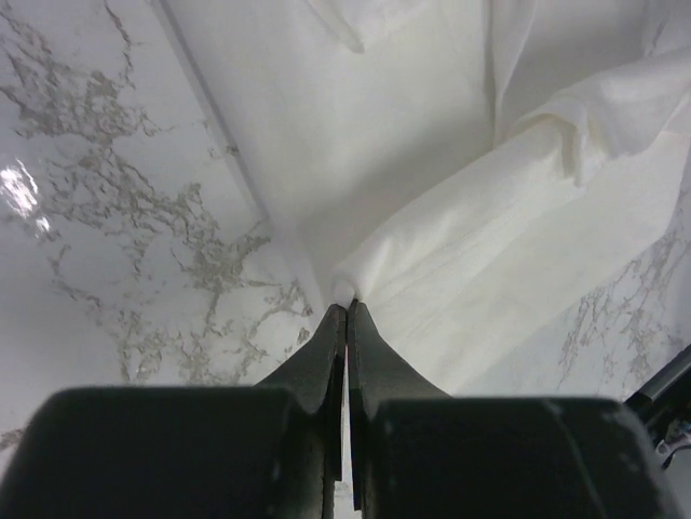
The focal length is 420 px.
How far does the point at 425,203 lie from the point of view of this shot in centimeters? 16.6
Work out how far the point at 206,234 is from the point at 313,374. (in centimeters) 9.2
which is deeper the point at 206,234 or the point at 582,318 point at 582,318
